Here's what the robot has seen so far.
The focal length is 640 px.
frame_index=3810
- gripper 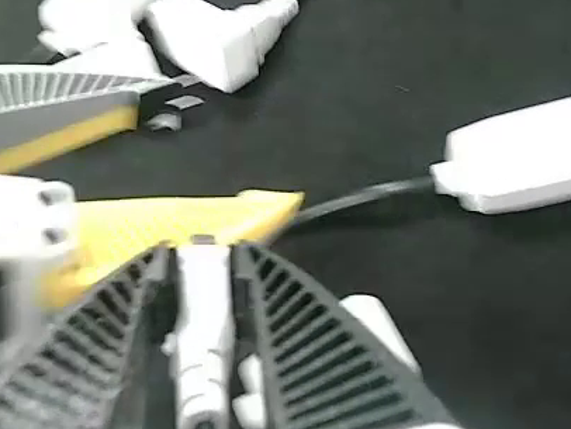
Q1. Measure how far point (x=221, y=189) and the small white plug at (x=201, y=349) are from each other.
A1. About 15.3 centimetres

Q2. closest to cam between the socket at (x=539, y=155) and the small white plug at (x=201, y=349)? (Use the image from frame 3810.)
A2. The small white plug

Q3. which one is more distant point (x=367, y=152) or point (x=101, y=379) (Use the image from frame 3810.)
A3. Point (x=367, y=152)

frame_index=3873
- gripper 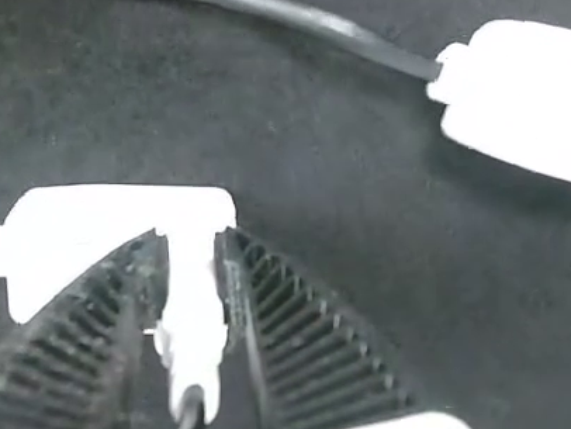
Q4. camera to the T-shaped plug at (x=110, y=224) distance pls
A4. About 14.6 centimetres

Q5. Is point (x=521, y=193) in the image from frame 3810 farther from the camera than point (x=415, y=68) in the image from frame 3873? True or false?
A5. True

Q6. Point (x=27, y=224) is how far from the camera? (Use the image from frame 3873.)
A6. About 14.6 centimetres

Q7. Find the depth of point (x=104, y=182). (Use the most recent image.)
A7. About 15.0 centimetres

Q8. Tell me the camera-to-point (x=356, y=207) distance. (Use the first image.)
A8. About 24.8 centimetres

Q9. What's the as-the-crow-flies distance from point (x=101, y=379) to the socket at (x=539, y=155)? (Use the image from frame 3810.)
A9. About 18.0 centimetres

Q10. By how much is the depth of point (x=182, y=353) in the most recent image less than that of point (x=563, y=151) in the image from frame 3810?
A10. 10.8 centimetres

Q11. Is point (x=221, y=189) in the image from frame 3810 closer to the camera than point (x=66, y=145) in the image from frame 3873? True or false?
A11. False

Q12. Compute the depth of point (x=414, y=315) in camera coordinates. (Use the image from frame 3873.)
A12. About 17.5 centimetres

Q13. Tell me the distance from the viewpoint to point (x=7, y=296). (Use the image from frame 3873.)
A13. About 15.5 centimetres

